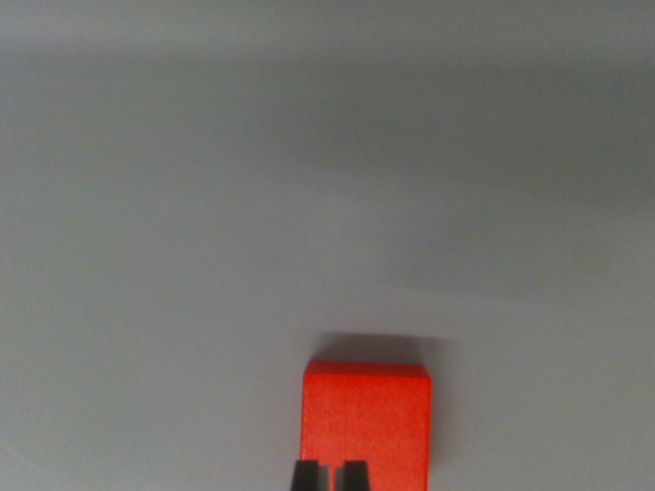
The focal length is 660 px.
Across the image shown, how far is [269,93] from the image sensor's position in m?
0.243

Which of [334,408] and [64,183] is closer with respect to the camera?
[334,408]

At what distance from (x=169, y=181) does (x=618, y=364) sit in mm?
176

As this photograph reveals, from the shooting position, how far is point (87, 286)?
0.246 metres

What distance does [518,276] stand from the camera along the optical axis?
0.792ft

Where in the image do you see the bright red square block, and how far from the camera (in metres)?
(366, 425), 0.224 metres

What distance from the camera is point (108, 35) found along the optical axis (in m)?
0.244

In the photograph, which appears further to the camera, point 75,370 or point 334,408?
point 75,370

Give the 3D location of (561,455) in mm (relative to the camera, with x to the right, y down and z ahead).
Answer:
(85, 77, 241)

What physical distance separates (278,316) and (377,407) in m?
0.050

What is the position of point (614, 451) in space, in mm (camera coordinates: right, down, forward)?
(104, 75, 241)

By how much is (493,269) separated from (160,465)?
0.467 feet

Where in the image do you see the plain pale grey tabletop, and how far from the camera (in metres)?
[145,262], 0.245 metres

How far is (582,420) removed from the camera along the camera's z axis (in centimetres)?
24.1

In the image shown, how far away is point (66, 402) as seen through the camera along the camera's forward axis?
0.247 metres

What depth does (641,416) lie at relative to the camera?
0.240 metres

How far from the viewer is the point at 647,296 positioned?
0.786 feet

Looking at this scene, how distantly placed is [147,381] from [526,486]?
14.4 cm
